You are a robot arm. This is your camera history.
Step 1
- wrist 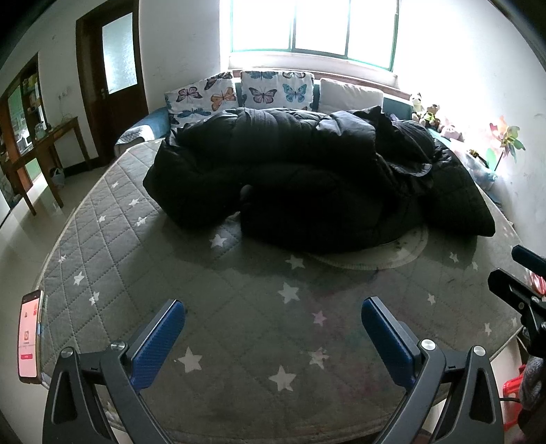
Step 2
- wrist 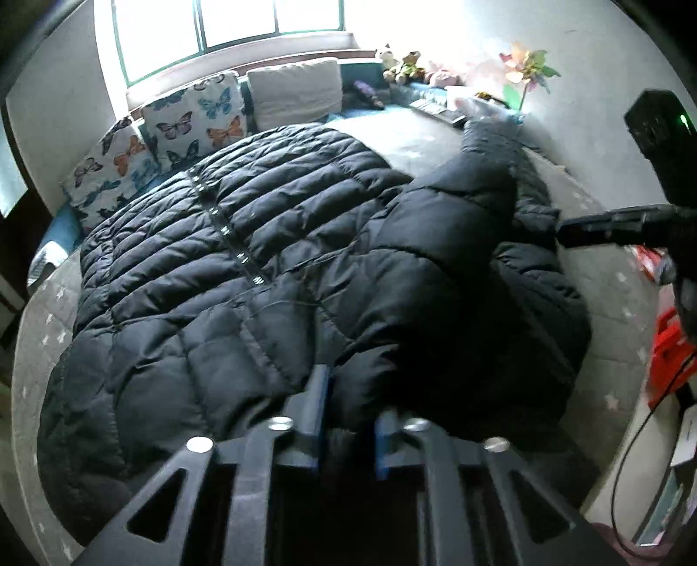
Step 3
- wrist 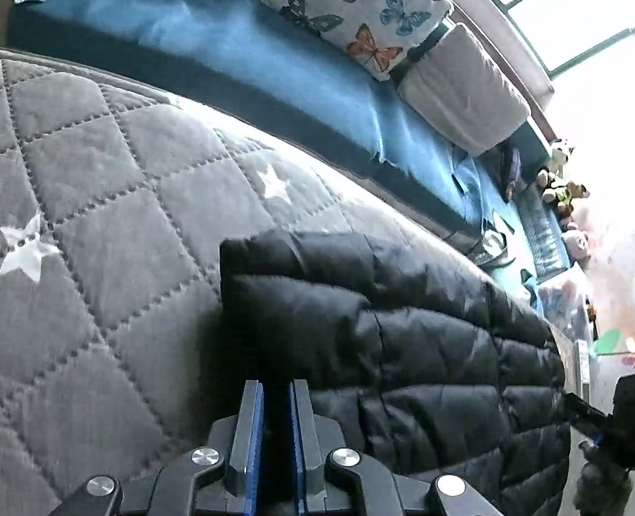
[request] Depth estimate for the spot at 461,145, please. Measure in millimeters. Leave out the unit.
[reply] 1451
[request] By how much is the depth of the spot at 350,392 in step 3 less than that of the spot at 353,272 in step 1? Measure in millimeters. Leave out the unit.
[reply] 111
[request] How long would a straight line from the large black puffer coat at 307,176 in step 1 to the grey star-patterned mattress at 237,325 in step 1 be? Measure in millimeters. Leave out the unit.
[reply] 180
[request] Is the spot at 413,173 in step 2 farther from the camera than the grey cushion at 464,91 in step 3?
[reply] No
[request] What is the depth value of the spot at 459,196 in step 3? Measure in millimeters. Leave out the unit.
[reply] 1199
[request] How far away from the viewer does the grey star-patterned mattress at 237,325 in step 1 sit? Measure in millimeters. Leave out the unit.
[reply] 207
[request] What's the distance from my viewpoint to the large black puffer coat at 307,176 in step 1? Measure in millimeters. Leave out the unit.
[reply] 232
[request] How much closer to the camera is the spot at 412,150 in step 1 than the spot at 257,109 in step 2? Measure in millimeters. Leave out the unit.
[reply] 994
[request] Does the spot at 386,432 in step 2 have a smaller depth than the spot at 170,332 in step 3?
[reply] Yes
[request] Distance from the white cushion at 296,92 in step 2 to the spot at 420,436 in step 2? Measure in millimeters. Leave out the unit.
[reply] 1802
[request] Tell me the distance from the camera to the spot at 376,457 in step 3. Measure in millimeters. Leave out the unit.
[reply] 137
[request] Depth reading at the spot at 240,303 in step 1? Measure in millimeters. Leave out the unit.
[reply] 227
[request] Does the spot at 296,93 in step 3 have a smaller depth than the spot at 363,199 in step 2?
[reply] No
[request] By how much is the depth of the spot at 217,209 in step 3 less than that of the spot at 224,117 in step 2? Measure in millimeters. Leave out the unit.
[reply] 994
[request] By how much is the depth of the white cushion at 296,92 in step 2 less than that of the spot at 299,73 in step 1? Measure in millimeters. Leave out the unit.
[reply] 205
